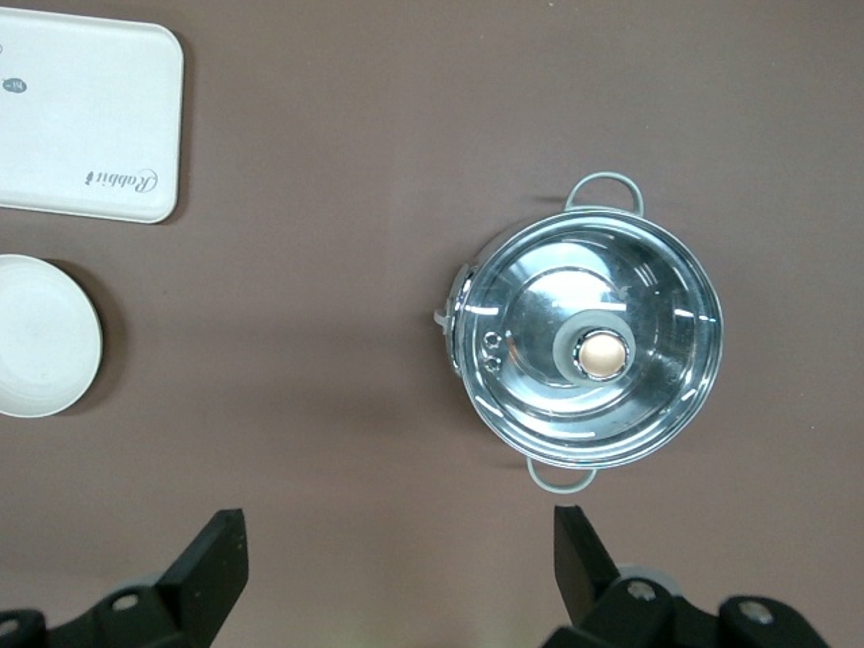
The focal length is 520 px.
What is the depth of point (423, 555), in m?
0.651
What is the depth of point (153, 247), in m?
0.622
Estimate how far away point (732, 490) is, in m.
0.619
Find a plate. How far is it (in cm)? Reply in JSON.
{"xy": [41, 335], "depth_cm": 63.4}
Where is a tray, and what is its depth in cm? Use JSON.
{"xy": [81, 115], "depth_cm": 60.3}
